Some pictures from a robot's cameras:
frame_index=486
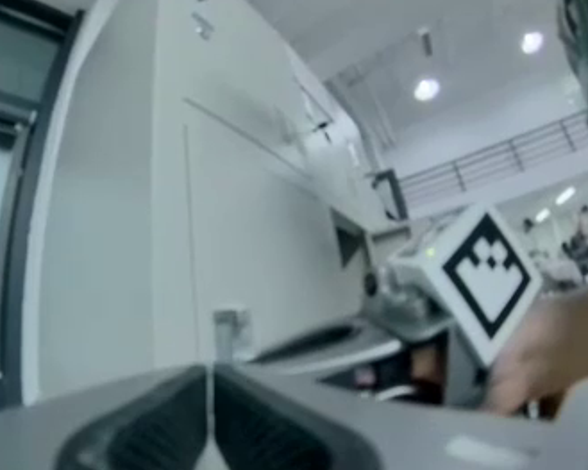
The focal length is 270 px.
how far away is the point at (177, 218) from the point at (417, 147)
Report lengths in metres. around 7.56 m
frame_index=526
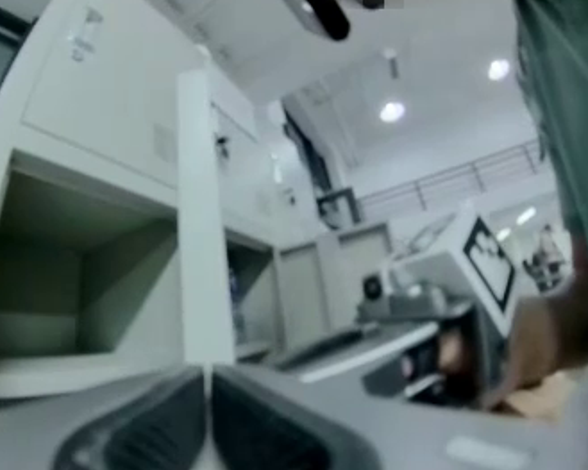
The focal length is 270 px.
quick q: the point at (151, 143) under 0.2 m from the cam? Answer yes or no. no
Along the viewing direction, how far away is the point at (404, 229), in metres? around 6.74 m
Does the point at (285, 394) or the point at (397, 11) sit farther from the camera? the point at (397, 11)
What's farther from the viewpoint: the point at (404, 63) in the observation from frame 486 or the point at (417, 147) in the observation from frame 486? the point at (417, 147) in the observation from frame 486
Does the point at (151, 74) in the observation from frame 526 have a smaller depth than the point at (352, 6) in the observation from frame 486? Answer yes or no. yes
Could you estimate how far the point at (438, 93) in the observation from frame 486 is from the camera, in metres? around 5.86 m
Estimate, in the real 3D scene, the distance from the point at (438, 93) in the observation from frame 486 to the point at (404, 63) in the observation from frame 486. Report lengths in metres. around 1.49 m
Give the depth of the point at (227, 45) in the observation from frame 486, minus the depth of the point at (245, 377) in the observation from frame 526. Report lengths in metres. 0.23 m
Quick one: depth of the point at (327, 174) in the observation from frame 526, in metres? around 6.46 m
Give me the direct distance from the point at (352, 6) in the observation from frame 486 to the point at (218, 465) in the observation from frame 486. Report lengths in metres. around 2.09 m
